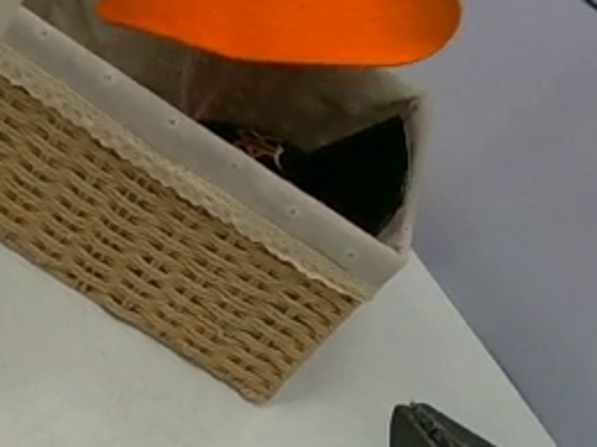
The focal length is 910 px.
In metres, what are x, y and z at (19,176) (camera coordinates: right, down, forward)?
(-0.195, -0.033, 0.621)

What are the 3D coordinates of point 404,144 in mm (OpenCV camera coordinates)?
(75, -56, 686)

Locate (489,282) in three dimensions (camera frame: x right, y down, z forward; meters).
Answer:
(0.203, 0.065, 1.009)

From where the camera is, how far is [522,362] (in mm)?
990

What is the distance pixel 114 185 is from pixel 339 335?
11.55 inches

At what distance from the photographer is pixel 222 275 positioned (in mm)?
633

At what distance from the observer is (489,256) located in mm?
1007

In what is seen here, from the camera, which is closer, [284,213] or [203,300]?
[284,213]

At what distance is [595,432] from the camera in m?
0.942

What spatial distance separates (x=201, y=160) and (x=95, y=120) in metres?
0.073

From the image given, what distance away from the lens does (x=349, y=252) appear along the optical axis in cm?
60.0

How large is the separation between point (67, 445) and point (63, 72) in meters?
0.240

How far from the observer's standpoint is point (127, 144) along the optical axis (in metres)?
0.584

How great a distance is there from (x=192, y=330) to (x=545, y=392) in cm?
46.7

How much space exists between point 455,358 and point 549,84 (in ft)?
0.949

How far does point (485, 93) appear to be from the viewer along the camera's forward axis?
3.274 feet

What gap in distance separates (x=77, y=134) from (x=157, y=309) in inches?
5.84

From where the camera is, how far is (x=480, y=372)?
2.985 ft

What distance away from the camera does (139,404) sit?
2.071 feet
